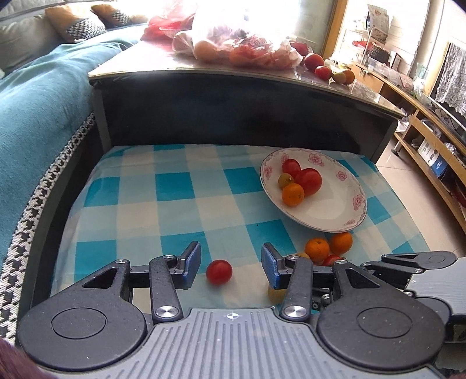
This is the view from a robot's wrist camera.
Question: How far is the large red tomato at (308, 178) from me, looking through this camera?
1) 31 cm
2) 17 cm
3) 56 cm
Answer: 1) 31 cm

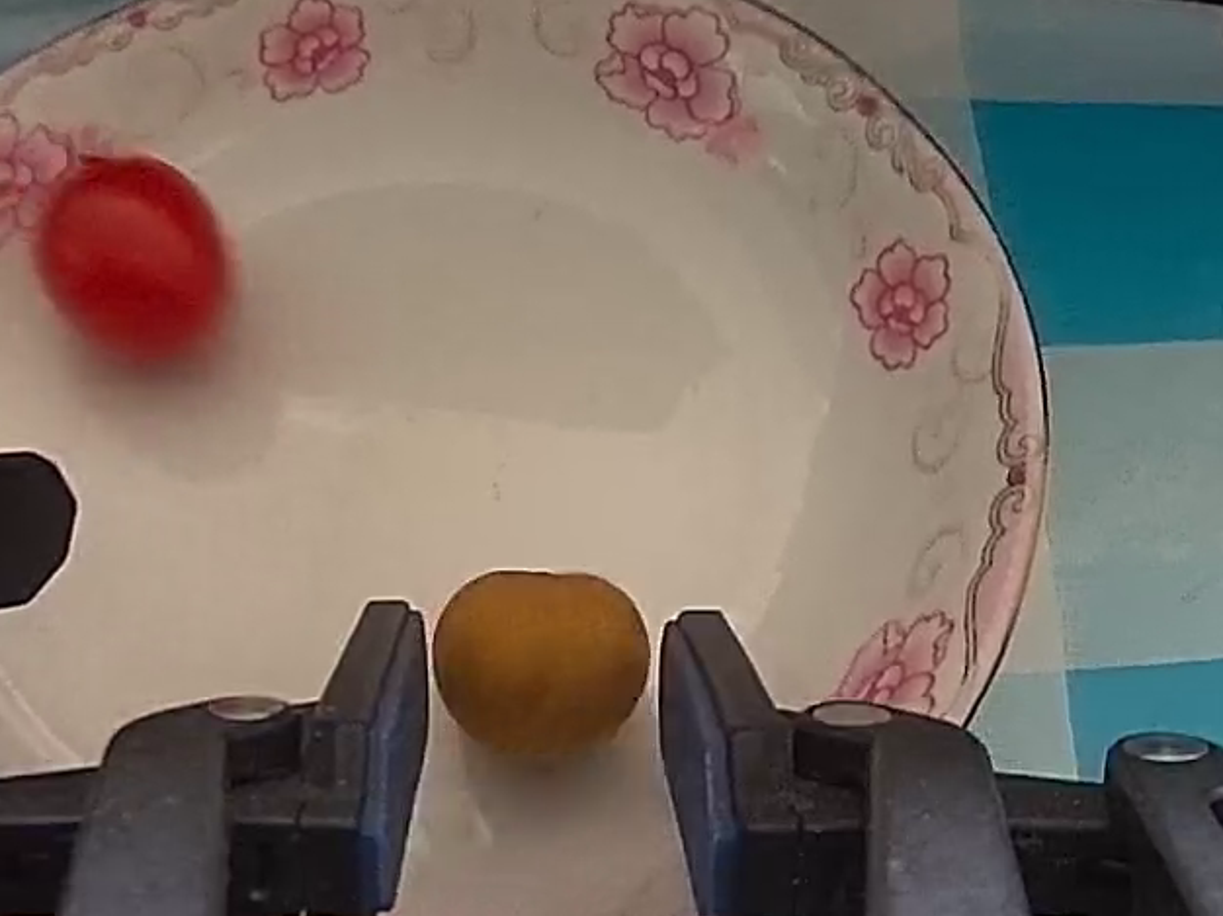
Question: How far is the red tomato at (127, 247) from me, looking through this camera?
1) 9 cm
2) 44 cm
3) 4 cm
4) 20 cm
Answer: 4) 20 cm

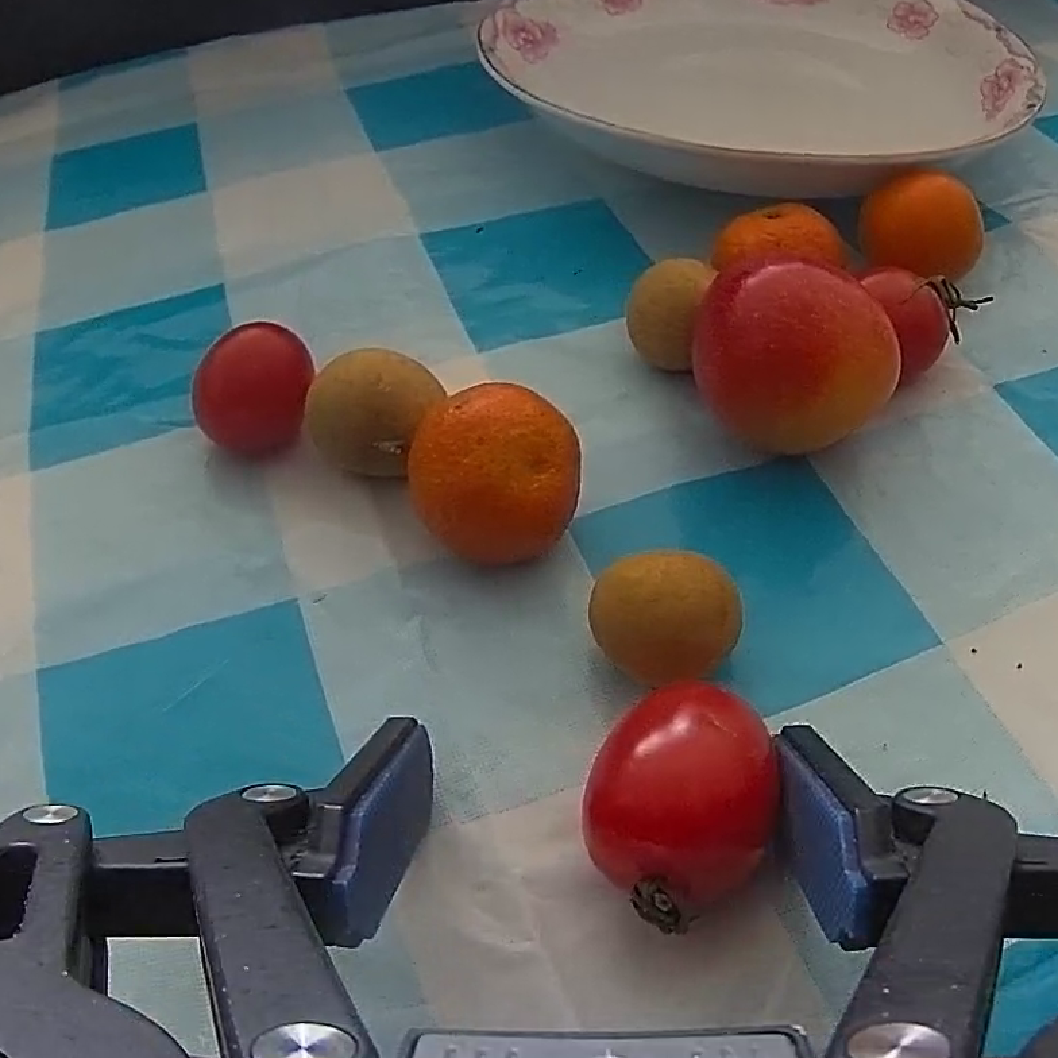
Question: How far is the small red tomato at (680, 791) from me, looking through this camera?
1) 8 cm
2) 14 cm
Answer: 2) 14 cm

